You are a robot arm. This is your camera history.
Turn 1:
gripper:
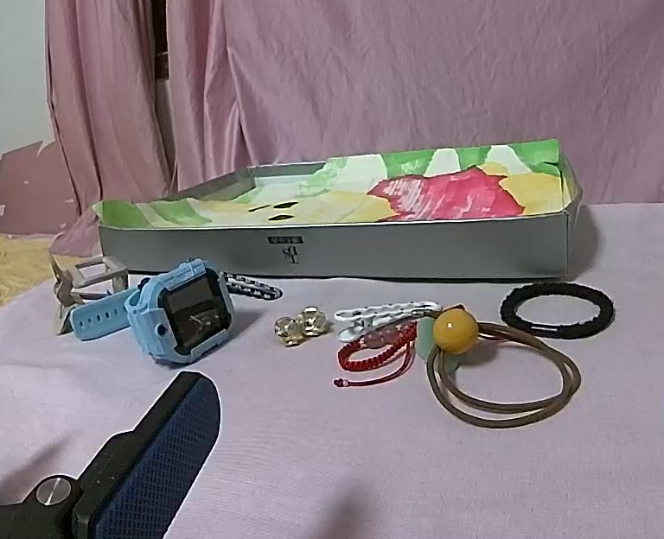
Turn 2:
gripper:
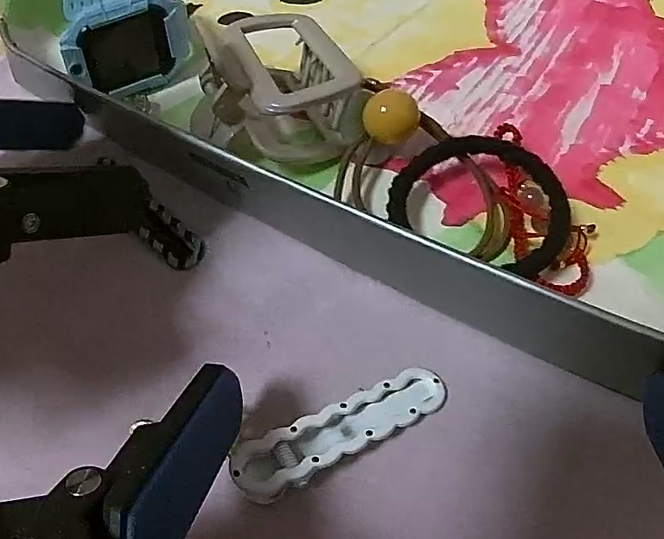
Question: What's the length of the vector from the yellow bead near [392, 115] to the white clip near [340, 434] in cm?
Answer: 9.6

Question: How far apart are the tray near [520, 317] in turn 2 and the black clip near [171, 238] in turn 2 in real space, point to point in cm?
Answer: 10.6

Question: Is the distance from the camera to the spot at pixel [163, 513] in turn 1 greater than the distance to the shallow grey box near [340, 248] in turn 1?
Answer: no

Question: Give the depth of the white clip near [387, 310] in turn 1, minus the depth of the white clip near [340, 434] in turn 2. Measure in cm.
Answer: 14.5

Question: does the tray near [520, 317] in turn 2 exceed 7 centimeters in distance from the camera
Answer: yes

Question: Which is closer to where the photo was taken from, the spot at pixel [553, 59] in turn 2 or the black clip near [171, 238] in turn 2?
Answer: black clip near [171, 238] in turn 2

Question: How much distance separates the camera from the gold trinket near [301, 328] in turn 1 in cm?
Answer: 25.9

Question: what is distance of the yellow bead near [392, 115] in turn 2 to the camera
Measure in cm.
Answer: 16.1

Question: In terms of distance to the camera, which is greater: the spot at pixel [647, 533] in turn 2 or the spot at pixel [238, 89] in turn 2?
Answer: spot at pixel [238, 89] in turn 2

